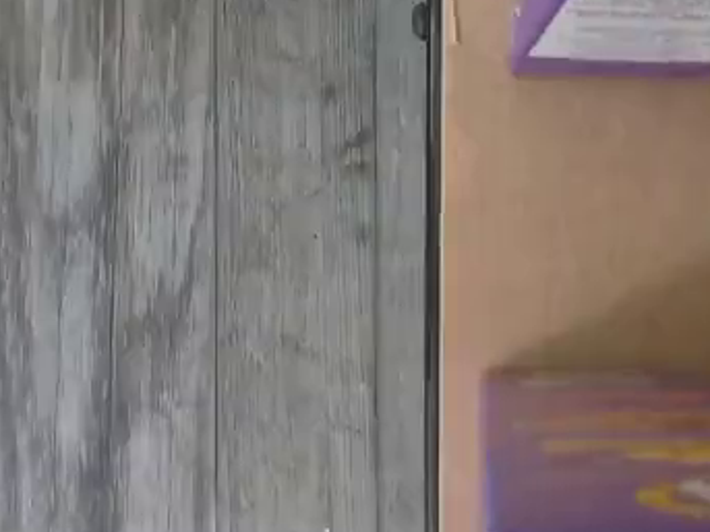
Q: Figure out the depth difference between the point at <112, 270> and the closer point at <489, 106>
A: 6.9 cm
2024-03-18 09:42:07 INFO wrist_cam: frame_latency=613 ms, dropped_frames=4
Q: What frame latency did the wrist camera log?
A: 613 ms
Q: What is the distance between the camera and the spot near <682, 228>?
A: 29.7 cm
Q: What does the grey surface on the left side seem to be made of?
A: Weathered wood, or a wood-look material
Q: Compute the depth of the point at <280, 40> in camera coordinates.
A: 36.9 cm
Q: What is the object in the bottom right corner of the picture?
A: It looks like a purple box with yellow and orange markings, though it is blurry.
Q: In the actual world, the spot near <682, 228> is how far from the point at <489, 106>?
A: 5.5 cm
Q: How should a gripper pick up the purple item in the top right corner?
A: Grip it gently by its sides and avoid squeezing hard, since it looks like packaging that could be crushed.
